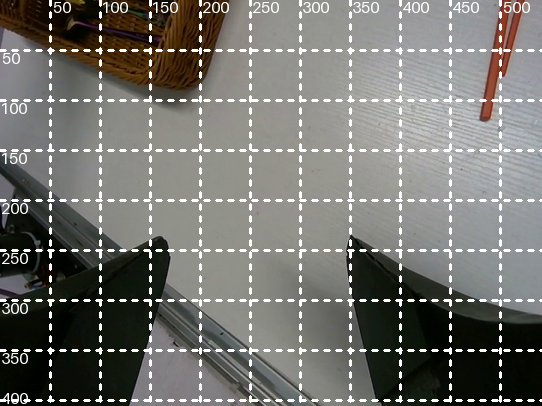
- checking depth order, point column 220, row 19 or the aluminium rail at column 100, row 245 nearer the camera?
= point column 220, row 19
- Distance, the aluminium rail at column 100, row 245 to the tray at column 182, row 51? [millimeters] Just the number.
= 286
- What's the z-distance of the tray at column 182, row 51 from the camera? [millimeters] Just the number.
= 329
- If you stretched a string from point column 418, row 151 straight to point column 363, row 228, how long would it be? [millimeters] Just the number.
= 78
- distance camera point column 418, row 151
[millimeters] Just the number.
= 271
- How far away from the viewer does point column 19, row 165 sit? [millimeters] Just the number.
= 553
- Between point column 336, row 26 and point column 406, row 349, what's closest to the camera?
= point column 406, row 349
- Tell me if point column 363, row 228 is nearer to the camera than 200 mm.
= no
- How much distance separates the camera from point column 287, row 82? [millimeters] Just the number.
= 322
